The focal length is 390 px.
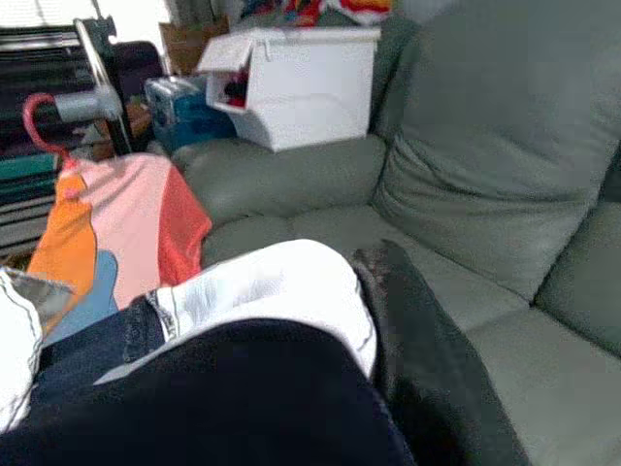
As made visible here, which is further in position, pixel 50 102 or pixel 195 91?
pixel 195 91

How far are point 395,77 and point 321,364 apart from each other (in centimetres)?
110.0

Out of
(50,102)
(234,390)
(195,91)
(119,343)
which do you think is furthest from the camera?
(195,91)

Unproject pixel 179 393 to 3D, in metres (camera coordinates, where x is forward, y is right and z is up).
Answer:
(0.064, -0.022, -0.027)

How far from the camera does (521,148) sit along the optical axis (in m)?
0.713

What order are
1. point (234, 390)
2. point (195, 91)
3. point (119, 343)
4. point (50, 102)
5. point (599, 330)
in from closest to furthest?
1. point (234, 390)
2. point (119, 343)
3. point (50, 102)
4. point (599, 330)
5. point (195, 91)

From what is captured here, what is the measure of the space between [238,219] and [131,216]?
0.430 meters

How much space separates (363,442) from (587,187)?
0.797 m

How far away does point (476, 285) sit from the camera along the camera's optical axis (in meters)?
0.735

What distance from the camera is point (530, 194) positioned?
0.721 m

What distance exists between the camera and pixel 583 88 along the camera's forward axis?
638 millimetres

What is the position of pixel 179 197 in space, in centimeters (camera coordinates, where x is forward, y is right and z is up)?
(59.1, -19.8, 4.6)

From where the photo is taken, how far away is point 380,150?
1.059 m

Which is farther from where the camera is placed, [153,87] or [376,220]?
[153,87]

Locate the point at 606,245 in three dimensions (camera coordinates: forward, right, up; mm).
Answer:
(638, 488, -28)

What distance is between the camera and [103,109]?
391 millimetres

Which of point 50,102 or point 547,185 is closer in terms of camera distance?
point 50,102

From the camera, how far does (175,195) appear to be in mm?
578

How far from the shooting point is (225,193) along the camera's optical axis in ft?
2.911

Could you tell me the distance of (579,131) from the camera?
2.157 feet

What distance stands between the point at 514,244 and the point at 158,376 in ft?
2.556

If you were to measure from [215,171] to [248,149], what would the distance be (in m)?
0.127

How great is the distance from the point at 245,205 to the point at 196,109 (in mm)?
433
